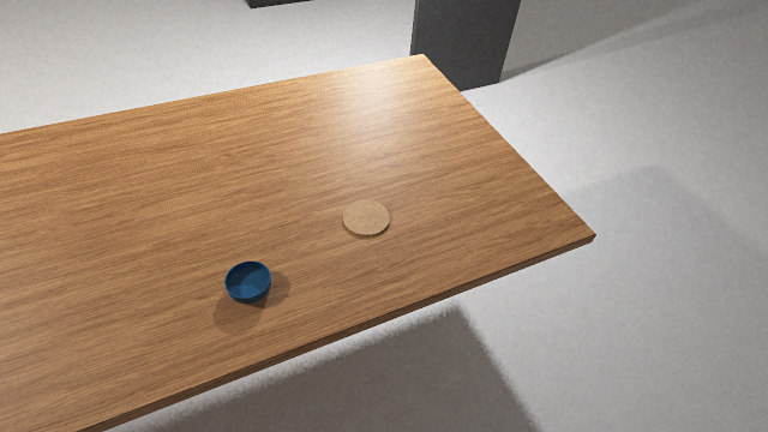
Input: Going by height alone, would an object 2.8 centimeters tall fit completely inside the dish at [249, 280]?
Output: No
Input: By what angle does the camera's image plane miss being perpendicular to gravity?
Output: Approx. 42°
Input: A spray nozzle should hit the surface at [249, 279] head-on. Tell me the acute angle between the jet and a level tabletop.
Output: Approx. 90°
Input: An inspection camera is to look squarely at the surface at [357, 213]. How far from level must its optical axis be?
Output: Approx. 90°
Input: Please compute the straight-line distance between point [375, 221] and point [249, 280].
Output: Approx. 27.3 centimeters
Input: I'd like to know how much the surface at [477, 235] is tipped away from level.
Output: Approx. 0°
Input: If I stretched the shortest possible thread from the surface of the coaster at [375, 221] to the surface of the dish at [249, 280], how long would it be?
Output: Approx. 18.1 centimeters
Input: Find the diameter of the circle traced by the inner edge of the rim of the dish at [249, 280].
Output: Approx. 7.6 centimeters
